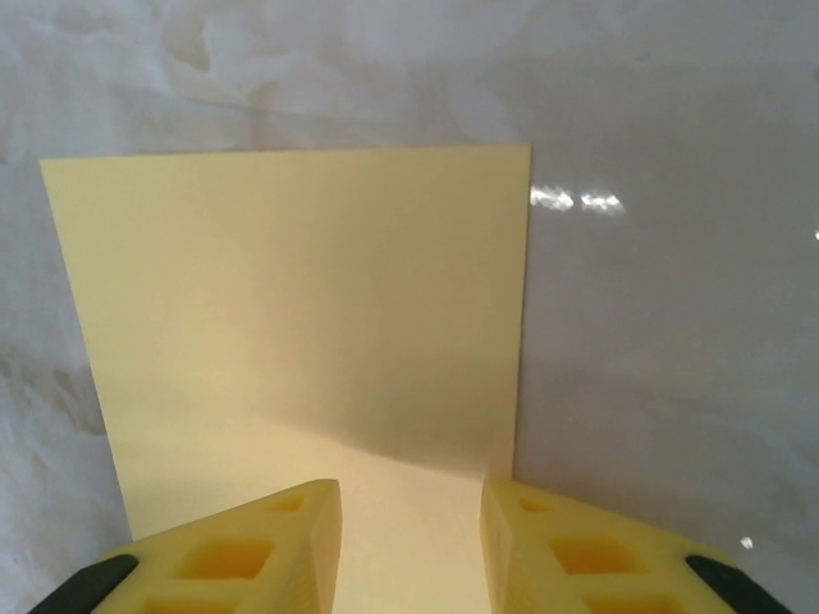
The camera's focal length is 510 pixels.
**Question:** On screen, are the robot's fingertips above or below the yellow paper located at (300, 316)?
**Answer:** below

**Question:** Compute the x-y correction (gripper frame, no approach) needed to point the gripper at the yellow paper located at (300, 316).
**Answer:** 2.4cm to the left / 2.4cm up

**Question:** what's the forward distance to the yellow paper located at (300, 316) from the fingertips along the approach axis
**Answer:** 3.0cm

